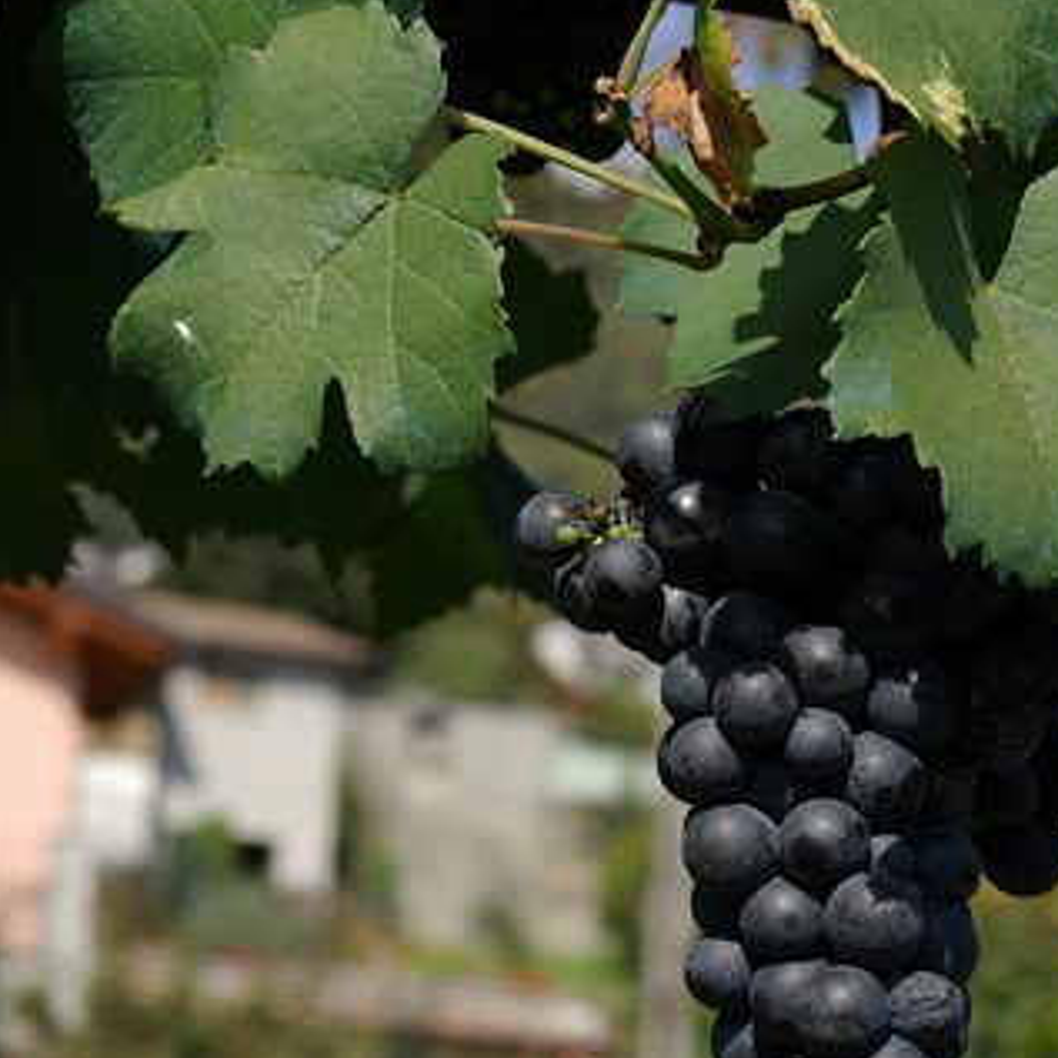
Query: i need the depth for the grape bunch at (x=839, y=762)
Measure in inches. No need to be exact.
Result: Roughly 37 inches.
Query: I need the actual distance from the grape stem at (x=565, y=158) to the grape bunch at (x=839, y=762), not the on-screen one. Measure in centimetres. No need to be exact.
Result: That's roughly 15 centimetres.
